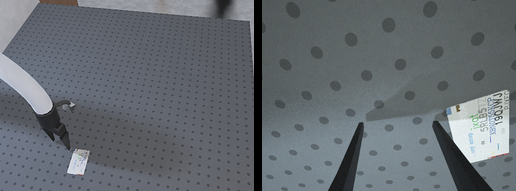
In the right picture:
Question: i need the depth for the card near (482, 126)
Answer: 5.3 inches

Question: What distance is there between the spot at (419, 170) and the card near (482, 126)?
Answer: 3.6 inches

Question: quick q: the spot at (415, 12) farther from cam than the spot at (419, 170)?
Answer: no

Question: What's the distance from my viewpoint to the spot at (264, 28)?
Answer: 3.8 inches

